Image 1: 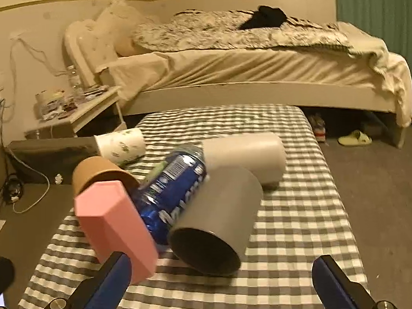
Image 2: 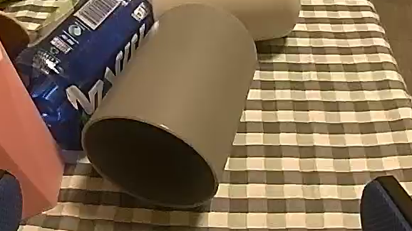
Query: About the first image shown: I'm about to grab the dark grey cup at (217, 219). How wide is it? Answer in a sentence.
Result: I'd estimate 6.4 centimeters.
